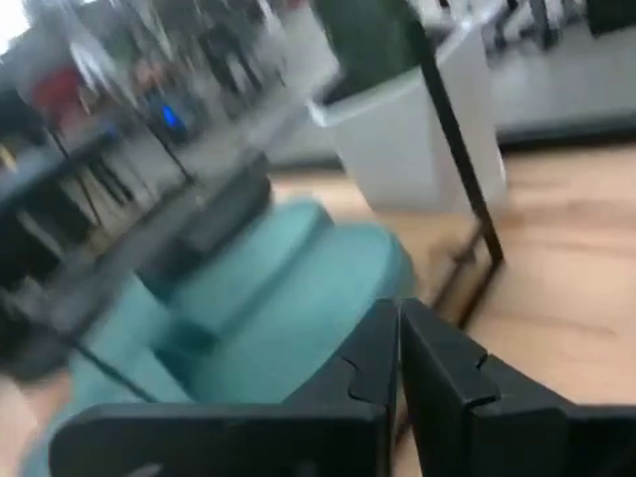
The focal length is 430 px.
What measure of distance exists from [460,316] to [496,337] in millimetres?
30

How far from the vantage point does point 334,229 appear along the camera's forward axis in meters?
0.302

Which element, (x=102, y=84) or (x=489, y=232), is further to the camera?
(x=102, y=84)

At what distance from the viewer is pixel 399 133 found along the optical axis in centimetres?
29.4

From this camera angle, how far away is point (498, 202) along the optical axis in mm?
334

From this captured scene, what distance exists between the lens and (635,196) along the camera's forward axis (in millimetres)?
277

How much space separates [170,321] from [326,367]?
22.1 cm

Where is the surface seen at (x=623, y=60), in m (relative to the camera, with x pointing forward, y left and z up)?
(1.775, -1.362, 0.797)

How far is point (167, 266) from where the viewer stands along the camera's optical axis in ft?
1.204

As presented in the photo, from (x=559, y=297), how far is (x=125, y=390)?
0.261m

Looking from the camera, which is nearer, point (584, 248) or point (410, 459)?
point (410, 459)

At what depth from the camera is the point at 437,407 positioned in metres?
0.070

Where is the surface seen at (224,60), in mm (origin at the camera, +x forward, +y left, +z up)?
(4015, 851, 1641)

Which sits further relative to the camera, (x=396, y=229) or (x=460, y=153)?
(x=396, y=229)

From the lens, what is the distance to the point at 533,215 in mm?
314

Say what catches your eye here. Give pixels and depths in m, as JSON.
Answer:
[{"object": "teal slides", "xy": [264, 312], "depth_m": 0.280}]

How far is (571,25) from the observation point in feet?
7.429

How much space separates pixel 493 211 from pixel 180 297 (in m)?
0.258
